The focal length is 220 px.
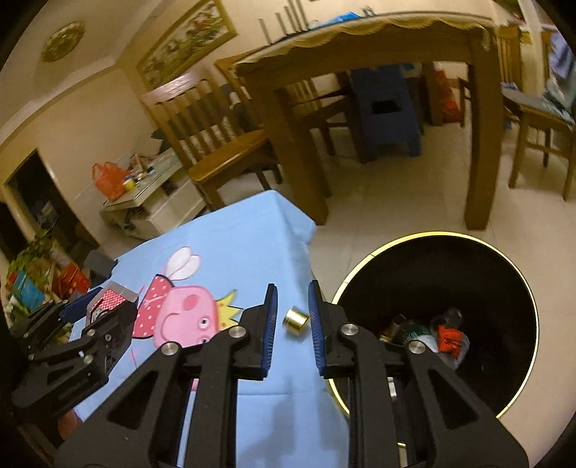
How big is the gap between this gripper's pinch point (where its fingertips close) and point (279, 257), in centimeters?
14.1

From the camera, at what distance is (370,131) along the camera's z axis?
3.748 ft

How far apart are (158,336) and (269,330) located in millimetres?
239

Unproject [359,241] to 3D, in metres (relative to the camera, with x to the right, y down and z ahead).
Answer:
(0.275, 0.040, 0.868)

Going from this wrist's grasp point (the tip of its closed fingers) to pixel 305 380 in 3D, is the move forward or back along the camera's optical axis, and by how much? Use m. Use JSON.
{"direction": "forward", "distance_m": 0.021}

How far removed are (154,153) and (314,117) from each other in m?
2.991

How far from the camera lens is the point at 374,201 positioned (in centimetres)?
100.8

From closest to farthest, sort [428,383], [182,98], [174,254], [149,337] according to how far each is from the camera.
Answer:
[428,383]
[149,337]
[174,254]
[182,98]

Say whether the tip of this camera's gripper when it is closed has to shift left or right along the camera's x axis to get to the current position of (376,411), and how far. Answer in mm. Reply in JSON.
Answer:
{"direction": "right", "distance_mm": 21}

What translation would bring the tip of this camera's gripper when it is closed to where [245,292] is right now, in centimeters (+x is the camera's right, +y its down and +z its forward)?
(-5.4, 3.4, 11.8)

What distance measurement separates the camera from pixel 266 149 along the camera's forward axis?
86.1cm

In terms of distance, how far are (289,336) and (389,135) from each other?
4.219 feet

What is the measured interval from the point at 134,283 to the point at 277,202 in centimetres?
32.9

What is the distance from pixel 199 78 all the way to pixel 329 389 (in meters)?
1.372

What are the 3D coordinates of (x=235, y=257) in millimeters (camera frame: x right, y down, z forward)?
(-77, 36, 299)

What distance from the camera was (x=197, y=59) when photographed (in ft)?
6.301

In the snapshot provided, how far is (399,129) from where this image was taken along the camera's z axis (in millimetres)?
1075

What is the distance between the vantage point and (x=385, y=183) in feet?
3.545

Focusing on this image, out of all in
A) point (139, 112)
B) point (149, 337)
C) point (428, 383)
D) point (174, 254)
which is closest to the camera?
point (428, 383)

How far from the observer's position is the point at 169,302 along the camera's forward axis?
0.888ft

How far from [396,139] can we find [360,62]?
0.801m

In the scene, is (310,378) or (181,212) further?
(181,212)

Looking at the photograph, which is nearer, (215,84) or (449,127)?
(215,84)

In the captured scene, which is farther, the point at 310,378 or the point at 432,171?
the point at 432,171

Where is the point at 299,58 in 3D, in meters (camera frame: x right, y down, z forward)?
(0.025, -0.513, 0.506)

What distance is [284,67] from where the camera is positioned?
1.793 feet

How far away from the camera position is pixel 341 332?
75mm
